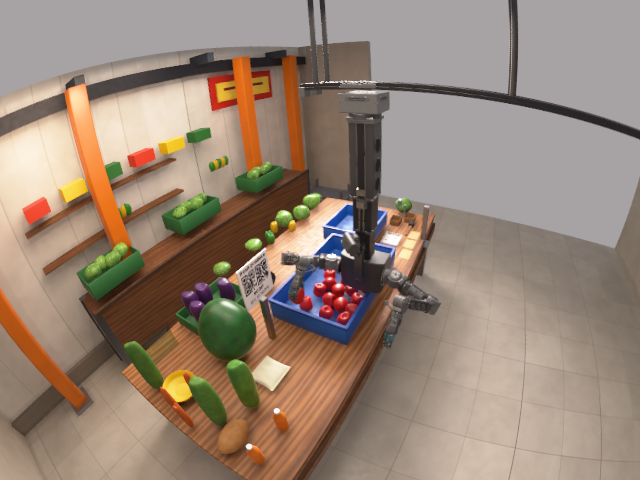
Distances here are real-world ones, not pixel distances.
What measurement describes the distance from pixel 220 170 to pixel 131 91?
172.7 centimetres

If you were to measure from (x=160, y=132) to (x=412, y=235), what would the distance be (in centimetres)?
310.0

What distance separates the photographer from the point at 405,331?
3.069 m

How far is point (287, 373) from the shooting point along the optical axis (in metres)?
1.835

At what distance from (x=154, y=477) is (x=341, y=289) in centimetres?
235.3

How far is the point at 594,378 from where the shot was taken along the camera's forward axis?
6.634ft

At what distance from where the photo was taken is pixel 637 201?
3.113 meters

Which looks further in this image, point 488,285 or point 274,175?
point 274,175

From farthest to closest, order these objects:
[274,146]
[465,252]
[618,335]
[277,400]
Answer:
[274,146] > [465,252] > [618,335] > [277,400]

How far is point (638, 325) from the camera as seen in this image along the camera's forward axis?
234.4 cm

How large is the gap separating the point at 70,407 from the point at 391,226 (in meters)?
4.285

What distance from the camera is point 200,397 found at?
1.279m

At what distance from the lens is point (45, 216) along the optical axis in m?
1.995

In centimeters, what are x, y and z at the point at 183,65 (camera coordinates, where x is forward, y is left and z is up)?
(280.8, 157.4, 201.2)

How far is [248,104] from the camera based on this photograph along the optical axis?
359.7cm

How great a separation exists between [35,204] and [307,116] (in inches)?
186.07

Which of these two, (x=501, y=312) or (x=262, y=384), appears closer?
(x=262, y=384)

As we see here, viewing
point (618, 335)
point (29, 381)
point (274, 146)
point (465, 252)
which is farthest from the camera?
point (274, 146)

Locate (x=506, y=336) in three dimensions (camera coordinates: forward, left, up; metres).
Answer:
(2.794, -2.088, -1.081)

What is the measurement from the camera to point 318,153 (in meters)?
5.692

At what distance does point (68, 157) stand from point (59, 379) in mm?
2174

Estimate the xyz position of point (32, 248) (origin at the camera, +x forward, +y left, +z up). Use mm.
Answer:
(1910, 2716, -80)

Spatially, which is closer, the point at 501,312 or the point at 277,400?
the point at 277,400
